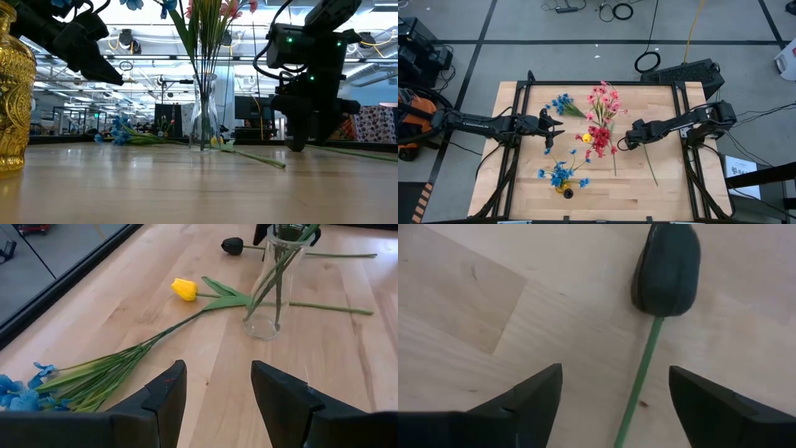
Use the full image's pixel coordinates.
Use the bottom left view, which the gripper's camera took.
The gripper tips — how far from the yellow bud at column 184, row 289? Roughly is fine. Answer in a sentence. The distance from the fingertips to the yellow bud at column 184, row 289 is 246 mm.
